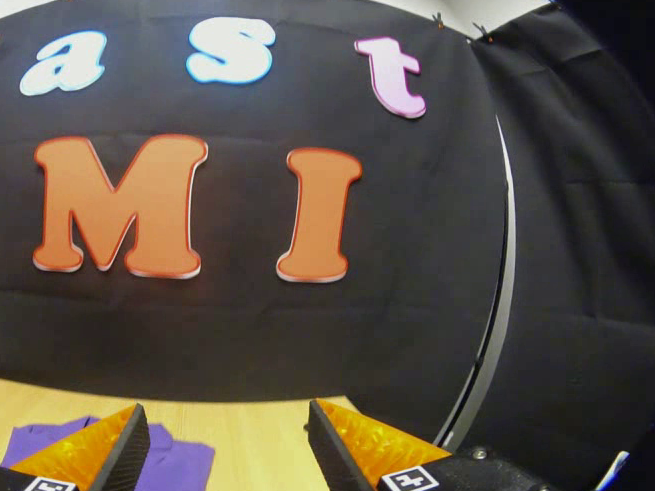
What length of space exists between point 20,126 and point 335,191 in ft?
2.241

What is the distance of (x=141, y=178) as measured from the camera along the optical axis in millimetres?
498

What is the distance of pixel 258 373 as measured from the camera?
68.5cm

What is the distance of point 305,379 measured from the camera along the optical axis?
2.420 feet

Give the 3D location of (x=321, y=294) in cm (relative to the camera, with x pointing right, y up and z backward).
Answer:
(-1.1, -11.9, -69.6)

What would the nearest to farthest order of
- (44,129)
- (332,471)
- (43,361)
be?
(332,471), (44,129), (43,361)

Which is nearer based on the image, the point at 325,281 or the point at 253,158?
the point at 253,158

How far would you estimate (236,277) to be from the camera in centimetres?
61.1

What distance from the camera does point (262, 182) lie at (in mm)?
596

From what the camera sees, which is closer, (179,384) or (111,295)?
(111,295)

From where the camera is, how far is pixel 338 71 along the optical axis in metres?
0.633

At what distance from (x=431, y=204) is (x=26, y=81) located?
3.245 feet

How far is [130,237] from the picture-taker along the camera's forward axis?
1.662 feet

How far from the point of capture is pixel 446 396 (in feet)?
2.877

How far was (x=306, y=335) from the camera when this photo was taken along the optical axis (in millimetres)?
706

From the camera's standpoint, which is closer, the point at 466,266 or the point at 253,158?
the point at 253,158

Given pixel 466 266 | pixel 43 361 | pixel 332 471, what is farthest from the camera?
pixel 466 266

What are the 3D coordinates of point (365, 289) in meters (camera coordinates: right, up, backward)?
(0.091, -0.111, -0.737)

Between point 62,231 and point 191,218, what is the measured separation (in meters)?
0.259

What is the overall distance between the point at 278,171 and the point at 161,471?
660 millimetres

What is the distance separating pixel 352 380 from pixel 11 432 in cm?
82.9

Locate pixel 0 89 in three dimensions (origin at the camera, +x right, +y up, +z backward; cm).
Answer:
(-64.8, 44.8, -34.3)

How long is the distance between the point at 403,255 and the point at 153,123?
2.053 ft
